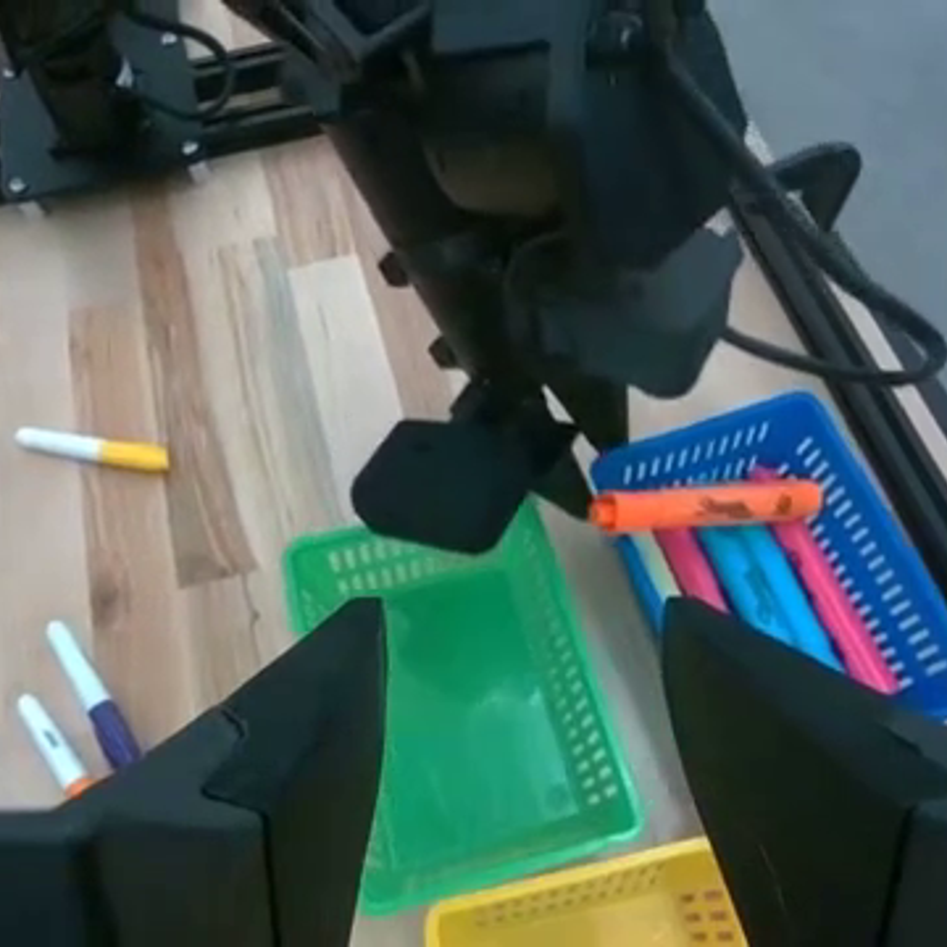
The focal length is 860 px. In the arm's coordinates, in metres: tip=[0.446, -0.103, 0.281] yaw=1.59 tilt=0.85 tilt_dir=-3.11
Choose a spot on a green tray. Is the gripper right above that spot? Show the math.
Green tray: pixel (480, 711)
Going straight down, the gripper lands at: (470, 836)
Gap right in the picture ≈ 0.005 m
Gap up in the picture ≈ 0.053 m
Picture right, in the arm's axes = (cos(yaw), sin(yaw)) = (cos(1.59), sin(1.59)) = (-0.019, 1.000)
Picture up, in the arm's axes = (-sin(yaw), cos(yaw)) = (-1.000, -0.019)
Move = gap right · picture right + gap up · picture up = 0.005 · (-0.019, 1.000) + 0.053 · (-1.000, -0.019) = (-0.053, 0.004) m
Target = tip + move = (0.446, -0.103) + (-0.053, 0.004) = (0.393, -0.099) m
Length of the move = √((-0.053)² + 0.004²) = 0.053 m
Lined up (within 0.02 m)? 0.053 ≥ 0.02, so no
